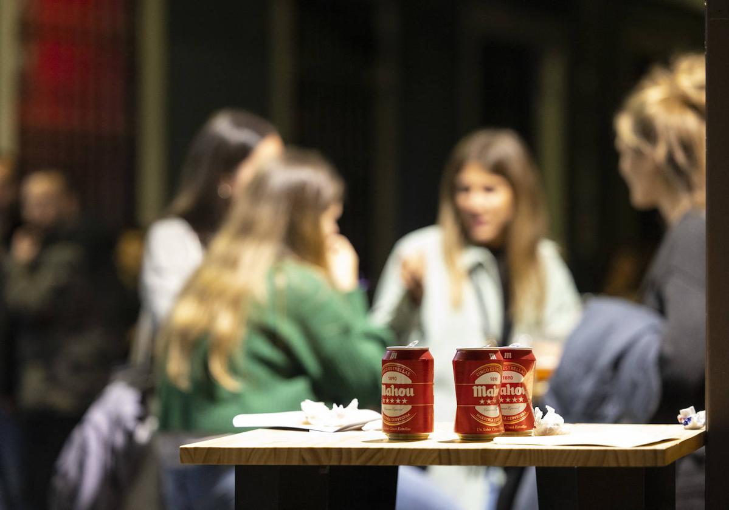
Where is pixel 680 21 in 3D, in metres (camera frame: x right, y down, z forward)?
(3.44, -2.55, 24.97)

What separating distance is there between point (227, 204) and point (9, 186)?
2.87 m

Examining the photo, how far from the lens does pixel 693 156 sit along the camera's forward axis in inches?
254

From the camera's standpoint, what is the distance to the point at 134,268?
40.7ft

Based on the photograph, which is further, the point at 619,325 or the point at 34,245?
the point at 34,245

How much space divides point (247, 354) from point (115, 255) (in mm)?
5440

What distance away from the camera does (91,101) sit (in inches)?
593

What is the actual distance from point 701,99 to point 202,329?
157 centimetres

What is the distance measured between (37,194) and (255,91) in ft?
15.3

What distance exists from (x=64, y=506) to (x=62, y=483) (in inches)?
3.3

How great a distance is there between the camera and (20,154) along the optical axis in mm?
14359

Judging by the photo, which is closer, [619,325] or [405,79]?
[619,325]

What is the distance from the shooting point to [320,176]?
7152 millimetres

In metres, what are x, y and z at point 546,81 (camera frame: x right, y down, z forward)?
(1.78, -1.70, 22.39)

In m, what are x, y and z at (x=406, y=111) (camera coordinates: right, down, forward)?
(0.34, -1.17, 18.70)

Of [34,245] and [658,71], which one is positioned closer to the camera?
[658,71]

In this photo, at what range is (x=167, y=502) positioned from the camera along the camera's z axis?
6805 millimetres

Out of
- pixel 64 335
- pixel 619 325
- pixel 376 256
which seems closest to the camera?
pixel 619 325

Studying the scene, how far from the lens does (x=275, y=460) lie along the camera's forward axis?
3781mm

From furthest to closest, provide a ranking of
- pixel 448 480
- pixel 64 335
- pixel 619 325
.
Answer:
1. pixel 64 335
2. pixel 448 480
3. pixel 619 325

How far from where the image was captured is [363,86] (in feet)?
60.8

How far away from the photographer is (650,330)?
20.5ft

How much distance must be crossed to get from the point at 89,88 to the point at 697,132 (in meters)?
9.11
